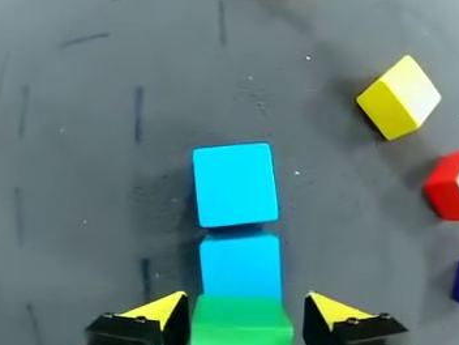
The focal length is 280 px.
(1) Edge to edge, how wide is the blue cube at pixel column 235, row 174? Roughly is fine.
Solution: Something like 3 centimeters.
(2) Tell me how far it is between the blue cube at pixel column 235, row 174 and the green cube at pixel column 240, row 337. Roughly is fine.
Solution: Close to 6 centimeters.
